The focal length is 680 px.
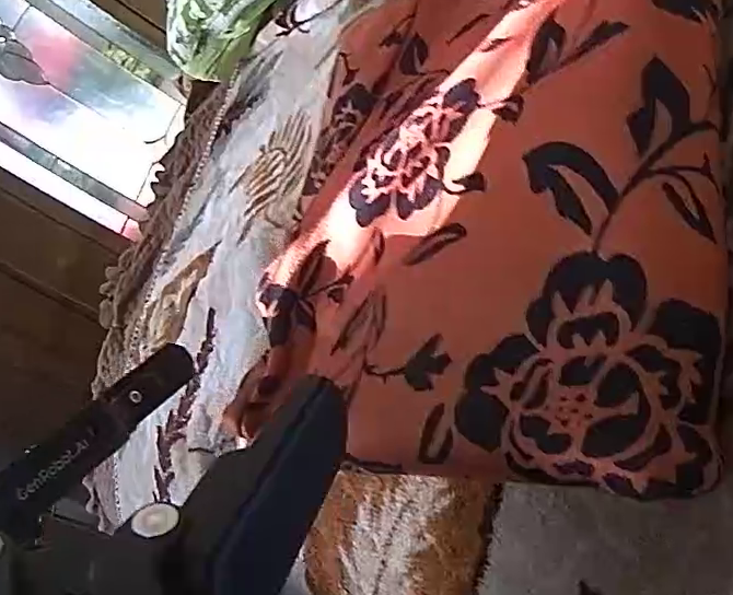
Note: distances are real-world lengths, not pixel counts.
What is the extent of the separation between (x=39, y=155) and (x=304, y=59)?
691 mm

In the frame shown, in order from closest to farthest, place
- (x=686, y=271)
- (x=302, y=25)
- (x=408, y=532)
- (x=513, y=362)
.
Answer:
(x=686, y=271) < (x=513, y=362) < (x=408, y=532) < (x=302, y=25)

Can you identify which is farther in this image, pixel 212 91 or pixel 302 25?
pixel 212 91

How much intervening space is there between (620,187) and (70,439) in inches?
7.88

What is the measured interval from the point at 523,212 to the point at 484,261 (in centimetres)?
2.0

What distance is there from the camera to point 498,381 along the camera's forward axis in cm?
18.6

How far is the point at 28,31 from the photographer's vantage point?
1073mm

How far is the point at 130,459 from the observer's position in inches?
23.48

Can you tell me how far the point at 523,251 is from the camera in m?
0.193

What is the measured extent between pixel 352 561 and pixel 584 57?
0.238 metres

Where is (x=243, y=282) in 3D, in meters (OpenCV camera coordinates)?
(-0.085, -0.008, 0.456)

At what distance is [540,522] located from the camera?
21.7 cm

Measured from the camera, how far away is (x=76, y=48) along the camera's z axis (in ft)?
3.714

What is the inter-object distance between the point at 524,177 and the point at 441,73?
0.124m

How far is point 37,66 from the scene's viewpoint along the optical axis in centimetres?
108.8

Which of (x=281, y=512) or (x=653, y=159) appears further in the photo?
(x=653, y=159)

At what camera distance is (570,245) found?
0.584 feet

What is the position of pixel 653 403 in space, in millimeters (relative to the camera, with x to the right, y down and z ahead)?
(68, 27, 151)

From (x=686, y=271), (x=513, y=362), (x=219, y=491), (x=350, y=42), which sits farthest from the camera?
(x=350, y=42)

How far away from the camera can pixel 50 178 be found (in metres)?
1.098

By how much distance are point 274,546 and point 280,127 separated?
549mm

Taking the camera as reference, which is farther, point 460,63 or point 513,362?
point 460,63

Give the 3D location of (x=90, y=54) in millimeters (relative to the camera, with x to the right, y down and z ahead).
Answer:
(-549, -421, 1147)
